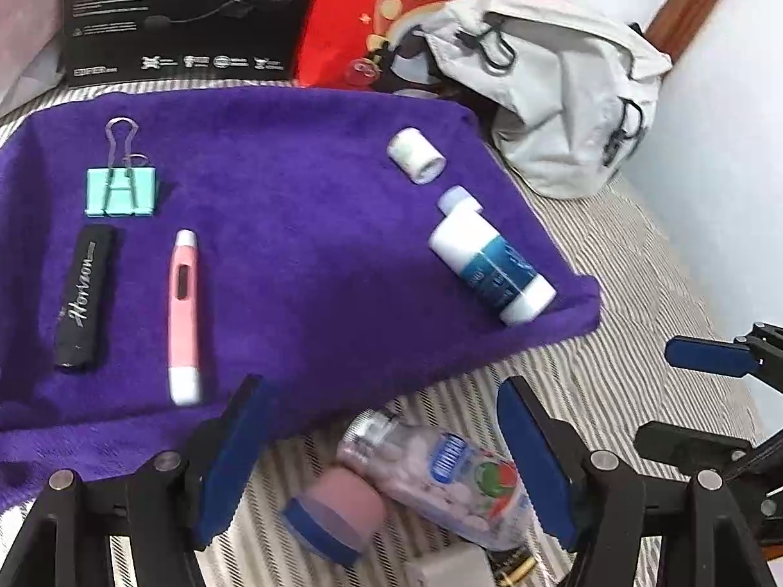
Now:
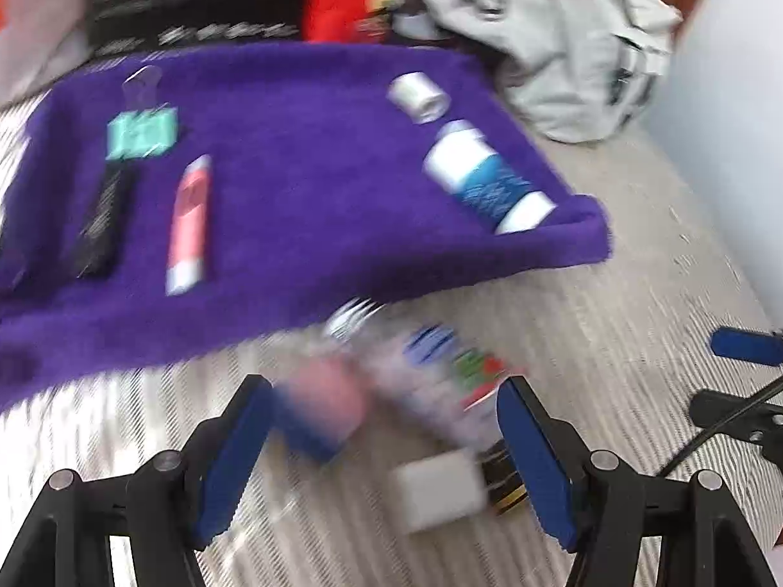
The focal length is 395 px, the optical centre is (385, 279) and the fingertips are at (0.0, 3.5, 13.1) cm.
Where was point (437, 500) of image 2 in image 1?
out of view
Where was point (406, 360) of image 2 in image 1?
[419, 464]
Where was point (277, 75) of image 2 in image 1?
[270, 122]
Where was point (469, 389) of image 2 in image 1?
[483, 495]
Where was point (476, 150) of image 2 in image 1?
[483, 228]
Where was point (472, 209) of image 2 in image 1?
[477, 293]
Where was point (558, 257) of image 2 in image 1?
[555, 339]
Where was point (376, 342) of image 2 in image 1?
[389, 449]
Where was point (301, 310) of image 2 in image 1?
[308, 414]
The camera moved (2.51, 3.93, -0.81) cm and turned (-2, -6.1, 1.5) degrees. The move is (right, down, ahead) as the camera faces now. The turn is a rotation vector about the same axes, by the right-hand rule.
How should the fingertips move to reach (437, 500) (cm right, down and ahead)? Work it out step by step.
Same point in image 1: out of view, so can't triangulate
Depth ≈ 12.9 cm
Right of the camera ≈ 1.9 cm
Down from the camera ≈ 8.2 cm
Offset = (right, down, depth) - fingertips = (1.9, 8.2, 12.9) - (0.0, 3.5, 13.1) = (1.9, 4.7, -0.2) cm
Would the fingertips close on that exact spot? no
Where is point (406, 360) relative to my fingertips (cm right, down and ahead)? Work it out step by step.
Same point in image 1: (419, 464)
Lens distortion: too large to triangulate
Depth ≈ 14.2 cm
Right of the camera = (x - centre x) * depth / focal length = (406 - 385) * 14.2 / 395 = 0.8 cm
Down from the camera = (y - centre y) * depth / focal length = (360 - 279) * 14.2 / 395 = 2.9 cm
Offset = (right, down, depth) - fingertips = (0.8, 2.9, 14.2) - (0.0, 3.5, 13.1) = (0.8, -0.6, 1.1) cm
Would the fingertips close on that exact spot? maybe
